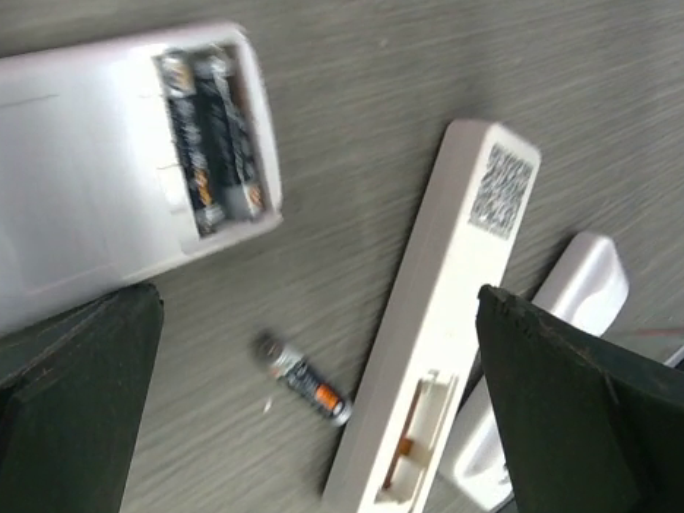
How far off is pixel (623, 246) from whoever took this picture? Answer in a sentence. In camera coordinates, pixel (623, 246) has a depth of 12.2in.
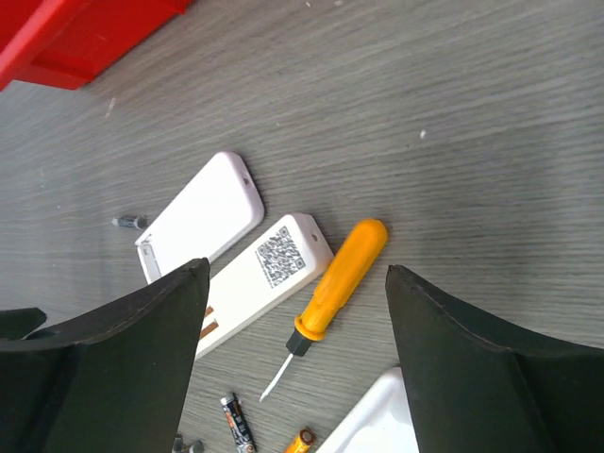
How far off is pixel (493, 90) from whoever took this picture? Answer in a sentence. In camera coordinates, pixel (493, 90) has a depth of 6.2in.
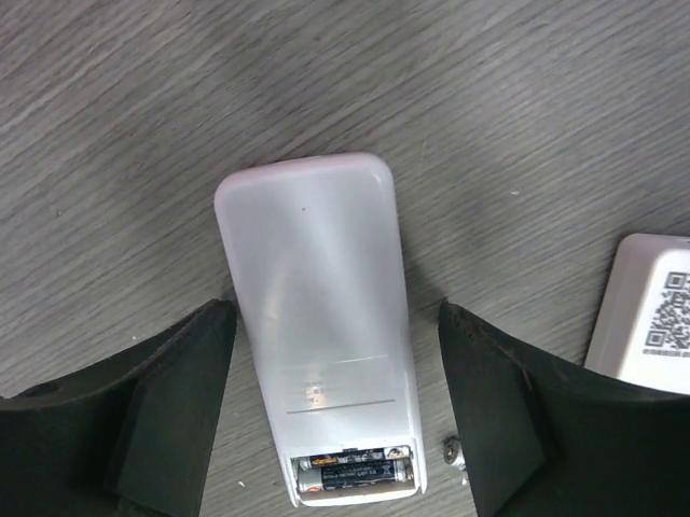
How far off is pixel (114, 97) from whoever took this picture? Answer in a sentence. In camera coordinates, pixel (114, 97) has a depth of 5.1in.
